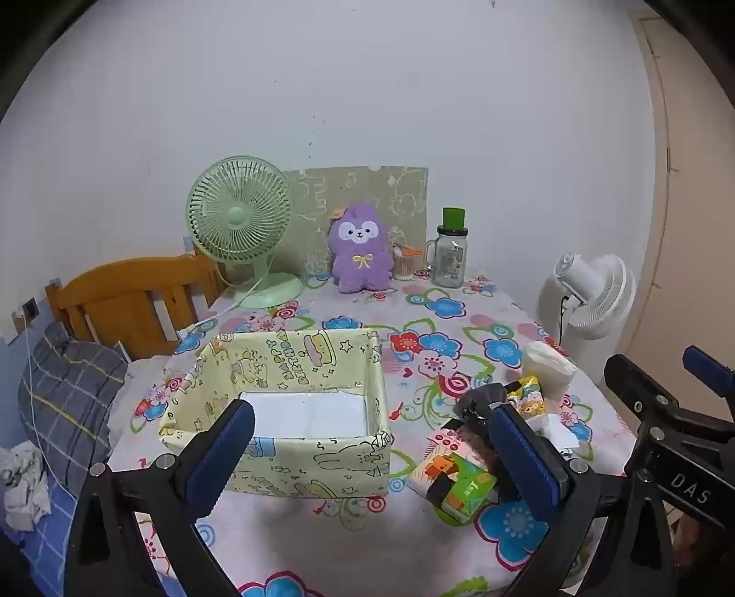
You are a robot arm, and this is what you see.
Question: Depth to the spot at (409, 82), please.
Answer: approx. 52.6 centimeters

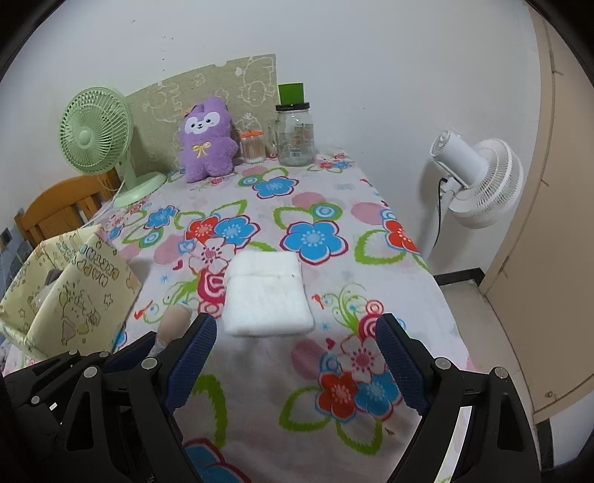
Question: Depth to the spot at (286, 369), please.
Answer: approx. 16.4 centimeters

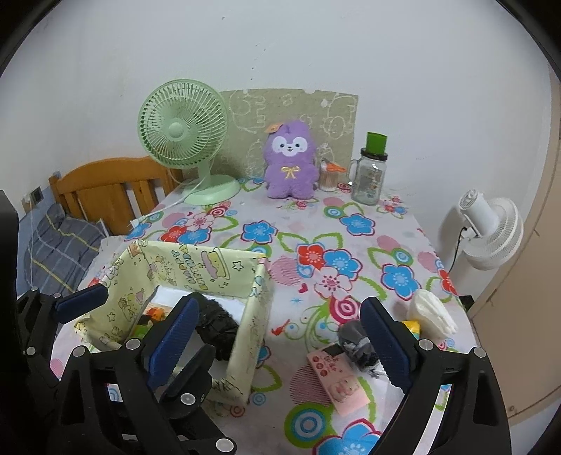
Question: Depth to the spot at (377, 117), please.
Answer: approx. 51.7 centimeters

